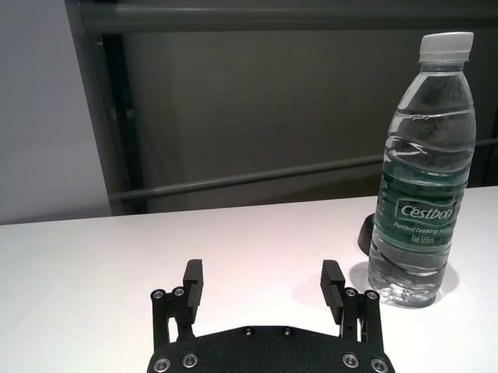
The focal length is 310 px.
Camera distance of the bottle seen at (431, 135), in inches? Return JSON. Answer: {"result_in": 8.6}
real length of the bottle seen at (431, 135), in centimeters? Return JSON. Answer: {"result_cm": 22.0}
